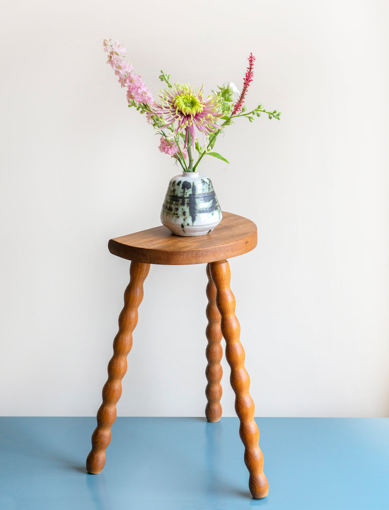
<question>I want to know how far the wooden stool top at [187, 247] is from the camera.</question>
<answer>About 51.1 inches</answer>
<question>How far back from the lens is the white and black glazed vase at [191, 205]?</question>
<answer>About 52.5 inches</answer>
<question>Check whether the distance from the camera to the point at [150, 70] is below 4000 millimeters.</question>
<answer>Yes</answer>
